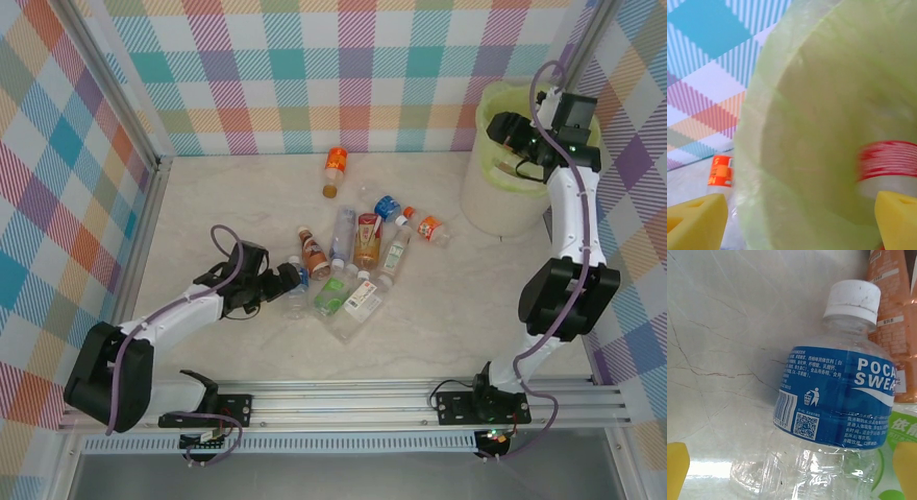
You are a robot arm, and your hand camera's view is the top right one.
Checking: how far is pixel [875, 17] from my camera right now (cm)? Format: JSON
Answer:
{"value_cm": 17.1}
Range to pixel [791, 112] (cm)? Format: JSON
Answer:
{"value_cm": 15.6}
Distance, pixel [791, 112] to pixel [875, 17] (cm)? Format: JSON
Answer:
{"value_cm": 11.0}
Which would the camera see as farther away: pixel [704, 206] or pixel [867, 71]? Format: JSON
Answer:
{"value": "pixel [867, 71]"}
which one closer to camera, pixel [764, 233] or pixel [667, 206]? Format: JSON
Answer:
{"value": "pixel [764, 233]"}
Depth estimate for pixel [740, 14], please. Measure in cm. Format: JSON
Answer:
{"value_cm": 28.8}
